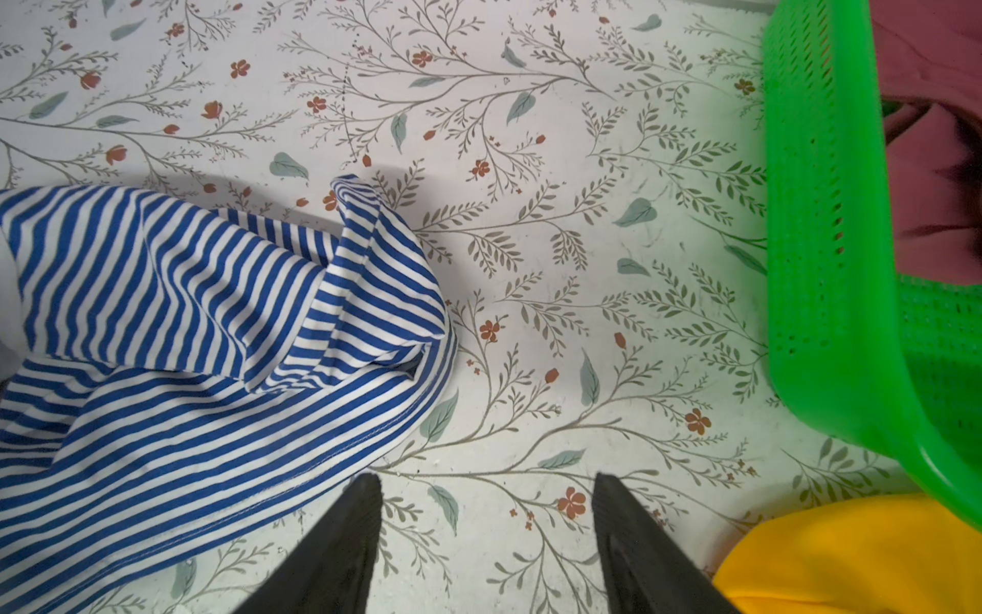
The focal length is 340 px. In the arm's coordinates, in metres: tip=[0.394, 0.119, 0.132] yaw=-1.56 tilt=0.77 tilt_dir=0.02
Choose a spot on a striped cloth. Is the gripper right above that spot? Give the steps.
Striped cloth: pixel (243, 348)
Spot straight below the gripper: (489, 455)
Gap right in the image ≈ -0.135 m
Gap up in the image ≈ 0.052 m
Image right, in the arm's axes = (cos(yaw), sin(yaw)) = (cos(-1.56), sin(-1.56)) = (0.011, -1.000)
Image up, in the arm's axes = (-sin(yaw), cos(yaw)) = (1.000, 0.011)
Move = gap right · image right + gap up · image up = -0.135 · (0.011, -1.000) + 0.052 · (1.000, 0.011) = (0.051, 0.136) m
Target = tip + move = (0.394, 0.119) + (0.051, 0.136) = (0.445, 0.255) m
Length of the move = √(0.051² + 0.136²) = 0.145 m
Lined up (within 0.02 m)? 0.145 ≥ 0.02, so no
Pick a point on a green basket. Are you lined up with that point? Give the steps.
Green basket: pixel (874, 335)
Spot straight below the gripper: (489, 455)
Gap right in the image ≈ 0.147 m
Gap up in the image ≈ 0.049 m
Image right, in the arm's axes = (cos(yaw), sin(yaw)) = (cos(-1.56), sin(-1.56)) = (0.011, -1.000)
Image up, in the arm's axes = (-sin(yaw), cos(yaw)) = (1.000, 0.011)
Move = gap right · image right + gap up · image up = 0.147 · (0.011, -1.000) + 0.049 · (1.000, 0.011) = (0.051, -0.146) m
Target = tip + move = (0.394, 0.119) + (0.051, -0.146) = (0.445, -0.027) m
Length of the move = √(0.051² + (-0.146)²) = 0.155 m
Lined up (within 0.02 m)? 0.155 ≥ 0.02, so no
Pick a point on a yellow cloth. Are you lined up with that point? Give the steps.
Yellow cloth: pixel (877, 555)
Spot straight below the gripper: (489, 455)
Gap right in the image ≈ 0.205 m
Gap up in the image ≈ -0.042 m
Image right, in the arm's axes = (cos(yaw), sin(yaw)) = (cos(-1.56), sin(-1.56)) = (0.011, -1.000)
Image up, in the arm's axes = (-sin(yaw), cos(yaw)) = (1.000, 0.011)
Move = gap right · image right + gap up · image up = 0.205 · (0.011, -1.000) + (-0.042) · (1.000, 0.011) = (-0.040, -0.205) m
Target = tip + move = (0.394, 0.119) + (-0.040, -0.205) = (0.354, -0.086) m
Length of the move = √((-0.040)² + (-0.205)²) = 0.209 m
Lined up (within 0.02 m)? 0.209 ≥ 0.02, so no
